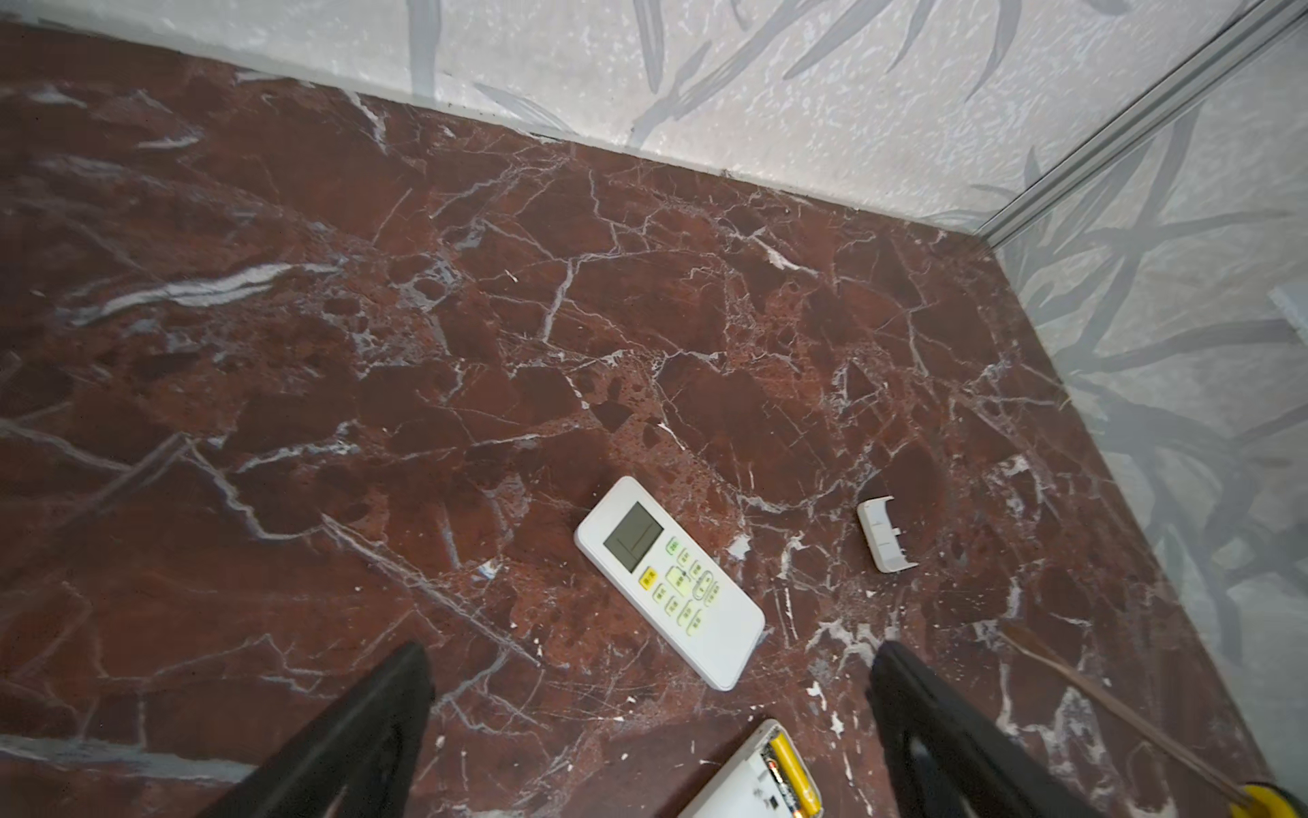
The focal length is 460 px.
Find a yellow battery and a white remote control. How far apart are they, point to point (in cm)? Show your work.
Yellow battery: at (787, 759), depth ≈ 27.5 cm
White remote control: at (633, 540), depth ≈ 29.2 cm
Gap in the image plane ≈ 15.1 cm
Depth gap = 29.2 - 27.5 = 1.7 cm
Total distance = √(gap in the image plane² + depth gap²) = √(15.1² + 1.7²) = 15.2 cm
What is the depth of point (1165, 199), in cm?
56.5
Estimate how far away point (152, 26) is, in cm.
33.4
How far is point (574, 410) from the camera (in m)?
0.331
